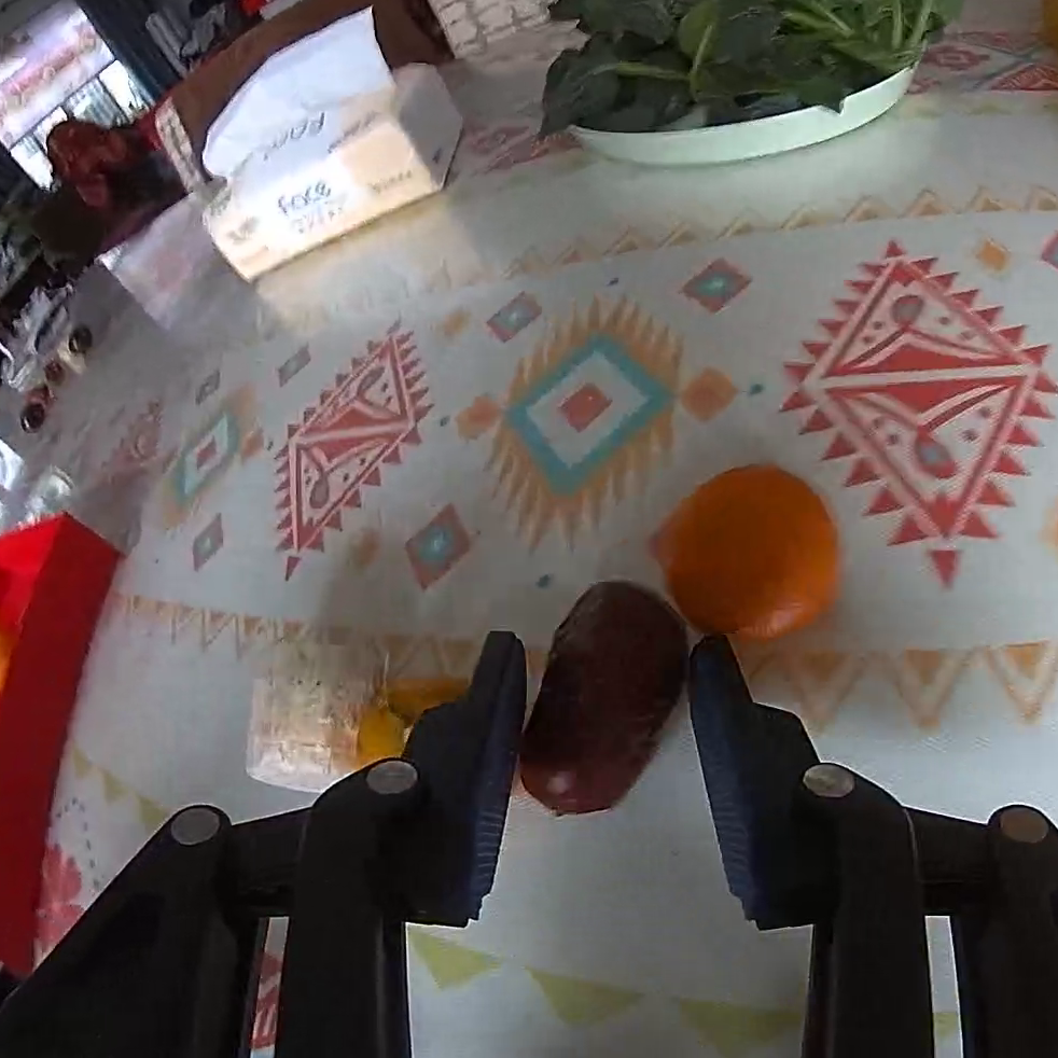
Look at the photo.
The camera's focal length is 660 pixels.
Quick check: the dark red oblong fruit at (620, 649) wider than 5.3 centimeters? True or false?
False.
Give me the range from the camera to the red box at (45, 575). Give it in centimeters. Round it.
20 centimeters.
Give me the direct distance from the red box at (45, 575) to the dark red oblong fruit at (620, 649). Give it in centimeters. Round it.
25 centimeters.
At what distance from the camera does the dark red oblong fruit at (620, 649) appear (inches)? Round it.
4 inches.
